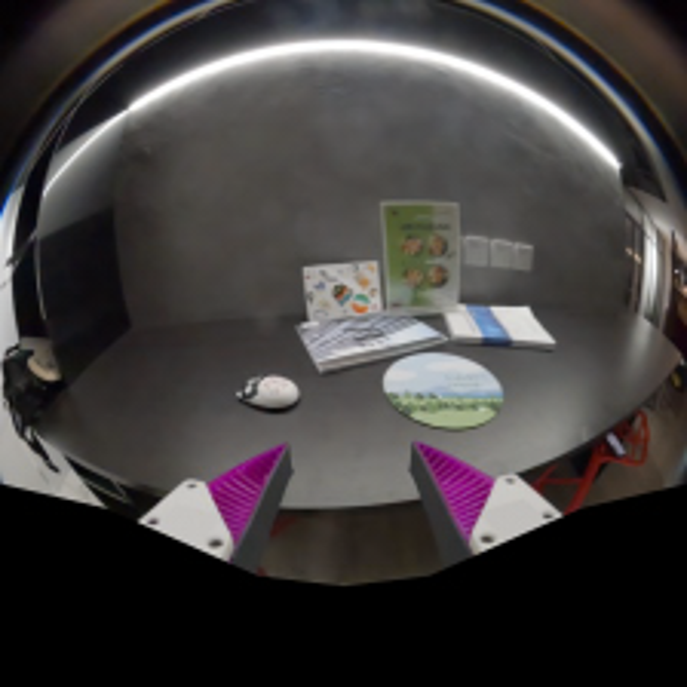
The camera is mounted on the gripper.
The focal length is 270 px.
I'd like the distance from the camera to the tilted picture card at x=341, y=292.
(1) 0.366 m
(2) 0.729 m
2
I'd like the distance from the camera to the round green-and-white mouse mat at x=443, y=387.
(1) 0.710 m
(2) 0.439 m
2
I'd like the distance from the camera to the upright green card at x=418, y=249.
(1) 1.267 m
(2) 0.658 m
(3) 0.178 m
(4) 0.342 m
2
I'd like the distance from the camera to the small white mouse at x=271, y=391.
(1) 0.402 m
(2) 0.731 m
1
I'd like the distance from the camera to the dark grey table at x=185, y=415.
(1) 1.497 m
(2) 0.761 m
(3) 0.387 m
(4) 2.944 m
3
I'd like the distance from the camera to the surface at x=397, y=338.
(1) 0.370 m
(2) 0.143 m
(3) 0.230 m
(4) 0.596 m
4
